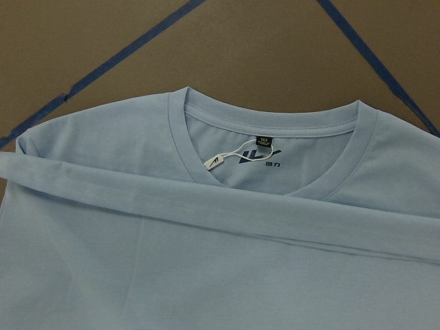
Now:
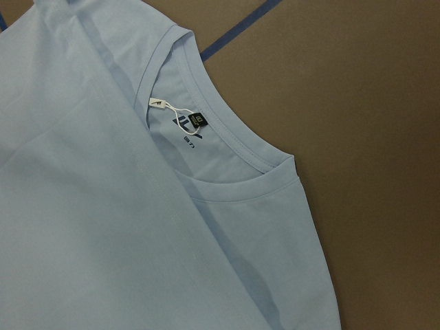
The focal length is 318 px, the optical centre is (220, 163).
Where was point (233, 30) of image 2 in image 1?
[135, 41]
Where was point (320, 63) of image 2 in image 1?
[211, 76]
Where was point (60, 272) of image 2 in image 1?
out of view
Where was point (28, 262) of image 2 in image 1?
out of view
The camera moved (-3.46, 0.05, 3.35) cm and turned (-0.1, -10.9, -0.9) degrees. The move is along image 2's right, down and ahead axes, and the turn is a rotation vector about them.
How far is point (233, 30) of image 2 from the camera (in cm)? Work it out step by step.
In image 1: (135, 41)
Lens distortion: small
Without the rotation = (135, 41) rotated by (0.1, 10.9, 0.9) degrees = (199, 43)
Parallax in x = 199 - 233 = -34 px
Pixels from centre = 199 - 220 = -21 px
Depth = (focal length * move right - pixels from centre * move ahead) / parallax = (318 * (-3.46) - (-21) * 3.35) / (-34) = (-1100.28 - (-70.35)) / (-34) = -1029.93 / (-34) = 30.3 cm
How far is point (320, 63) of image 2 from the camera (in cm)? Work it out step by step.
In image 1: (211, 76)
Lens distortion: small
Without the rotation = (211, 76) rotated by (0.1, 10.9, 0.9) degrees = (273, 75)
Parallax in x = 273 - 320 = -47 px
Pixels from centre = 273 - 220 = 53 px
Depth = (focal length * move right - pixels from centre * move ahead) / parallax = (318 * (-3.46) - 53 * 3.35) / (-47) = (-1100.28 - 177.55) / (-47) = -1277.83 / (-47) = 27.2 cm
